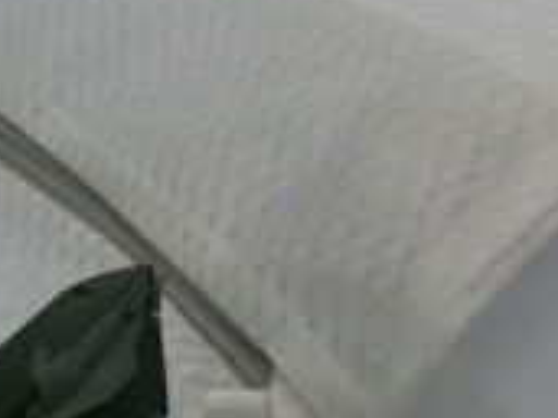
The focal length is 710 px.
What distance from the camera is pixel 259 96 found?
185mm

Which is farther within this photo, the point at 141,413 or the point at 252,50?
the point at 252,50

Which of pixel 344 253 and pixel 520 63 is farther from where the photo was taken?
pixel 520 63

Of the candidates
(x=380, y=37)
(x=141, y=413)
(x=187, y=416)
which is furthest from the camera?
(x=380, y=37)

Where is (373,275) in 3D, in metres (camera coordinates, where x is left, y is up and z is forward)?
(-0.020, -0.014, 0.145)

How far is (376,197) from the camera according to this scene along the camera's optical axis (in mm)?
157

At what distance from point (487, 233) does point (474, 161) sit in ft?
0.071

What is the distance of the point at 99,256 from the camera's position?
0.585 feet

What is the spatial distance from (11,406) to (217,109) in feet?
0.417

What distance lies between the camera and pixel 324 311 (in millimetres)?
150

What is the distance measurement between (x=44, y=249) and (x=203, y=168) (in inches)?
1.74

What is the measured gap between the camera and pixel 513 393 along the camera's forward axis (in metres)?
0.146

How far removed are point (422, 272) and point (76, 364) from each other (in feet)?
0.261

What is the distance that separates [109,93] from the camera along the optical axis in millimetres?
204

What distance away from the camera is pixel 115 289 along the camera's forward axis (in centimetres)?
9.5

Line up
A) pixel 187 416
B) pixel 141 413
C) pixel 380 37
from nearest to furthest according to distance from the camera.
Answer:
pixel 141 413, pixel 187 416, pixel 380 37

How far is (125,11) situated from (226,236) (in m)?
0.084

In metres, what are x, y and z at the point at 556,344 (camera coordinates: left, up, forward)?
(-0.062, -0.030, 0.150)

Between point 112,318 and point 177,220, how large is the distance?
8.9 centimetres

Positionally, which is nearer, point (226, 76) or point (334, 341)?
point (334, 341)

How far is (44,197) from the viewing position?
0.635 feet

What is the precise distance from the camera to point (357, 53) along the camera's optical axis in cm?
17.8

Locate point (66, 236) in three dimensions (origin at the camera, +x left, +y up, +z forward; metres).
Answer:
(0.052, -0.007, 0.184)
